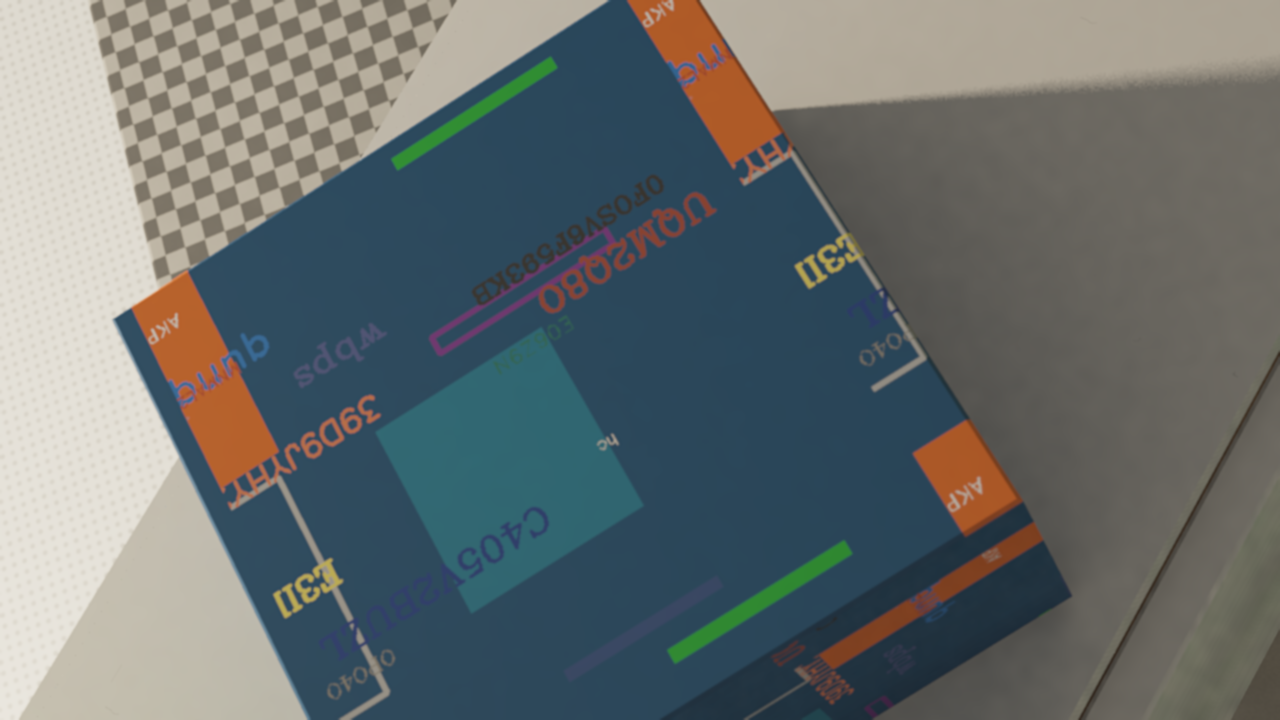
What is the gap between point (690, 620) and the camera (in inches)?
18.73

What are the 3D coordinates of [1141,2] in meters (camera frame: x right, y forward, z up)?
(0.111, 0.574, 0.079)

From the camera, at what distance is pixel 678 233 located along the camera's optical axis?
19.69 inches

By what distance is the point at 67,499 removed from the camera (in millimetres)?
1942

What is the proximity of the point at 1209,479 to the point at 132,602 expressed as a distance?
0.244 meters

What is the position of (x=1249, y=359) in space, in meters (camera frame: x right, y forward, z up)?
(0.127, 0.543, 0.000)

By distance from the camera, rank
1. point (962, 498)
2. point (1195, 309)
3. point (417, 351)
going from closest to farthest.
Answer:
point (962, 498) < point (417, 351) < point (1195, 309)

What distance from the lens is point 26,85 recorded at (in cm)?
206.7

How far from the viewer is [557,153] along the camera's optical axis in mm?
513

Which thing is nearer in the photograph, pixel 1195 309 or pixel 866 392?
pixel 866 392

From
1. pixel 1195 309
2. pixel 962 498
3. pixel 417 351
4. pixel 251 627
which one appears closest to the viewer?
pixel 962 498

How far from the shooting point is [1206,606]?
54.1 cm

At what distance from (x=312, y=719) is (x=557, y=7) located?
0.200m

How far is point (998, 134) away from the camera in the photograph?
1.882 feet

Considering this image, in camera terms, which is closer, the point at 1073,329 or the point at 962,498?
the point at 962,498

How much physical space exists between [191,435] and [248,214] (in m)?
0.707

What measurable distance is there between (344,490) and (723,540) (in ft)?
0.252

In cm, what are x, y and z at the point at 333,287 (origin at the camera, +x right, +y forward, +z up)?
(-6.1, 51.7, 1.4)

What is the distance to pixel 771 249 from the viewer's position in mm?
494

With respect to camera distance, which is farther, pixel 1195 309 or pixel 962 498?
pixel 1195 309

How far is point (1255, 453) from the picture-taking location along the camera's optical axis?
0.548 m

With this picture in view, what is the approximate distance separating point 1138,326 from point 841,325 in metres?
0.095

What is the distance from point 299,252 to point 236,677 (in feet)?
0.372
